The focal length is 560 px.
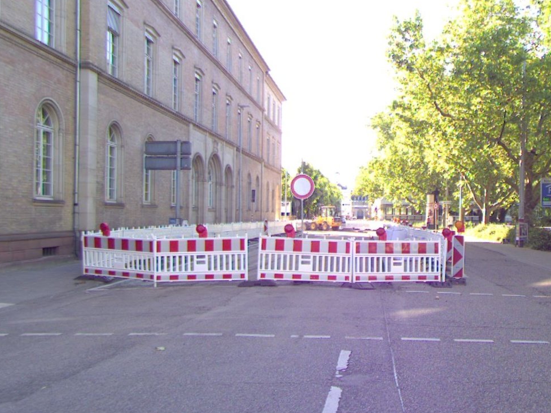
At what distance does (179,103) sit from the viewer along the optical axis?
27732 mm

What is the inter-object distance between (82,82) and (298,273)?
1029 centimetres

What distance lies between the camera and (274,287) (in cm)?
1141

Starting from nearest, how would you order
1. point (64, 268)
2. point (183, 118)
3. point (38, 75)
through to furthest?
point (64, 268) < point (38, 75) < point (183, 118)

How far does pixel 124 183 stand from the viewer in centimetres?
2159

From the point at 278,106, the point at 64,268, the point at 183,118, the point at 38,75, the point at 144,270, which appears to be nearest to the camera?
the point at 144,270

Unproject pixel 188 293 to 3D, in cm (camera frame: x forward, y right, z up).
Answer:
(1054, -157, -155)

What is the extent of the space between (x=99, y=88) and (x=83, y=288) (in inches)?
374

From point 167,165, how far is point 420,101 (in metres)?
14.9

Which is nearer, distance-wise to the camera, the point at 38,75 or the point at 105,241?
the point at 105,241

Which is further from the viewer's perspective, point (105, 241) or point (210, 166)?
point (210, 166)

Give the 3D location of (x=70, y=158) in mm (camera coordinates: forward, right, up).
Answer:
(18484, -6288, 1417)

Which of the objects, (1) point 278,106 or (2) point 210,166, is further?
(1) point 278,106

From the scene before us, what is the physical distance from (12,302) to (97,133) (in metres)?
10.2

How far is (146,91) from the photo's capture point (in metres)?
23.2

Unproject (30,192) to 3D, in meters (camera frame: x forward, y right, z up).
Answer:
(16.37, -6.61, 0.37)

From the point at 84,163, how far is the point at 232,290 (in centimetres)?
967

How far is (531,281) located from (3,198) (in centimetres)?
1345

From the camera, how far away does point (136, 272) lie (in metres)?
13.2

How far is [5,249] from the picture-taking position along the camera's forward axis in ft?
50.0

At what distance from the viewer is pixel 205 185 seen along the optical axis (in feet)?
111

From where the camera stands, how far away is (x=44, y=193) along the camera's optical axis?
57.1ft

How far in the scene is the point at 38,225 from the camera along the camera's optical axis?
16848 mm
